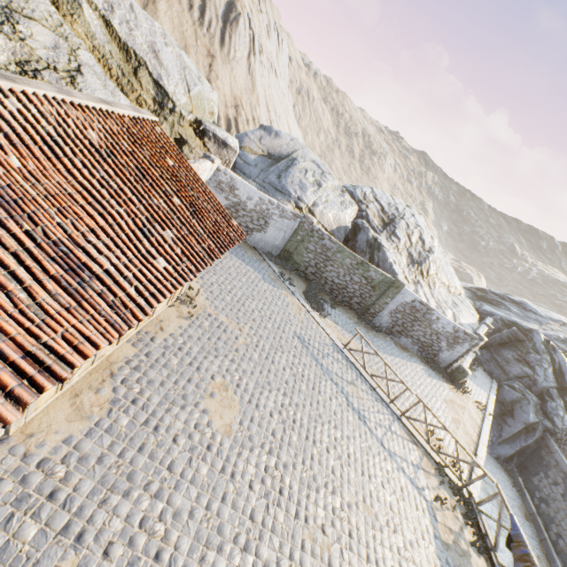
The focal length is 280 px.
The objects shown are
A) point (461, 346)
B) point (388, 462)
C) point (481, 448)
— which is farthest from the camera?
point (461, 346)

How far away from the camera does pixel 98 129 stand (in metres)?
5.92

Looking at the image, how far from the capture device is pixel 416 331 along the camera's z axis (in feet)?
56.4

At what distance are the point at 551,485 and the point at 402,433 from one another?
49.9 ft

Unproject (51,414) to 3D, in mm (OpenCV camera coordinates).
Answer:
(-4427, 2497, 5418)

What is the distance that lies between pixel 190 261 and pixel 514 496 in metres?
24.4

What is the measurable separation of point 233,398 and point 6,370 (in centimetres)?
582

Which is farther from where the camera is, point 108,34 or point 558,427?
point 558,427

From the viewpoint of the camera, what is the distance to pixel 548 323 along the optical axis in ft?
91.2

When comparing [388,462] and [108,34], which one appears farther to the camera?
[108,34]

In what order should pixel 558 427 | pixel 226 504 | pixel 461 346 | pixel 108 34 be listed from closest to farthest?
pixel 226 504 → pixel 108 34 → pixel 461 346 → pixel 558 427

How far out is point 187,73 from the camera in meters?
14.5

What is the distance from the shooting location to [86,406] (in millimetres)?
5832

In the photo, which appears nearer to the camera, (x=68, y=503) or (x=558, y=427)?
(x=68, y=503)

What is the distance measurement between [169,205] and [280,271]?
10.0 meters

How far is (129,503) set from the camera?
5047 mm

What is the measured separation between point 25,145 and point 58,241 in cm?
176

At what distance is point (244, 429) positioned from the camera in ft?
24.2

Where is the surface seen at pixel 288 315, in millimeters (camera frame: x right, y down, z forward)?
(222, 1474, 12922)

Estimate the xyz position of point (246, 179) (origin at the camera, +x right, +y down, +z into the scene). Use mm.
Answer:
(-2142, -6064, 16516)

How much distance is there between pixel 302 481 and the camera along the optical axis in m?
7.16

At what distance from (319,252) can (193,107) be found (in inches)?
401

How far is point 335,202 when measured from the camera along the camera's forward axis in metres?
18.8
